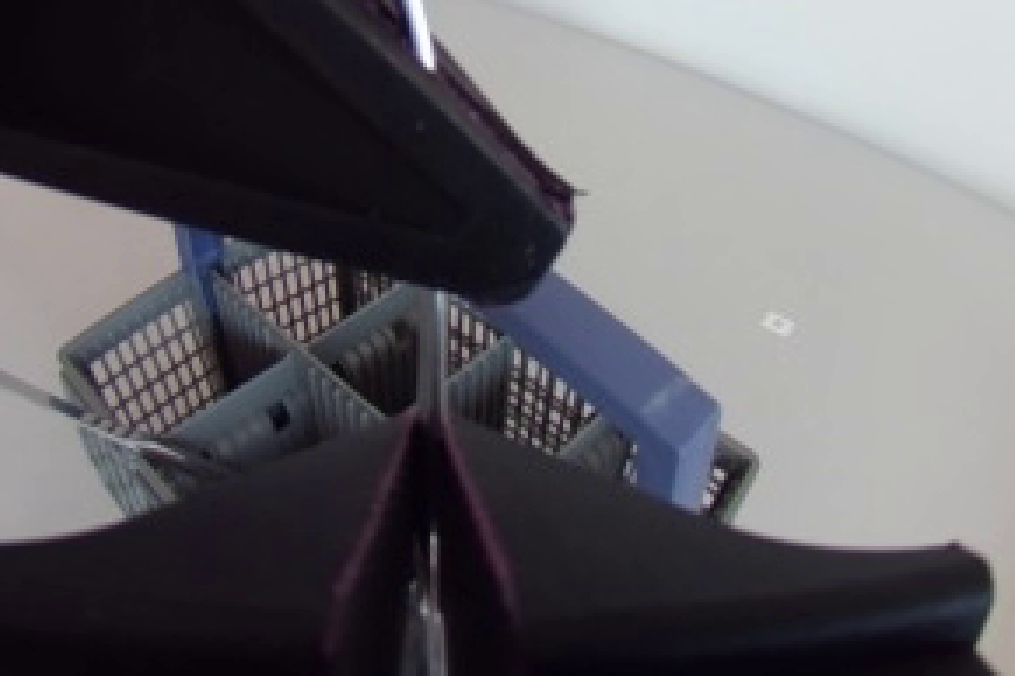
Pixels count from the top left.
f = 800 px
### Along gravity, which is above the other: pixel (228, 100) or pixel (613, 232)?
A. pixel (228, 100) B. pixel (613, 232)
A.

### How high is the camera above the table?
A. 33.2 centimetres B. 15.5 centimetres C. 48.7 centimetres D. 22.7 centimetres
A.

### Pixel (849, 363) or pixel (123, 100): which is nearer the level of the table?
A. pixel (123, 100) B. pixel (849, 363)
B.

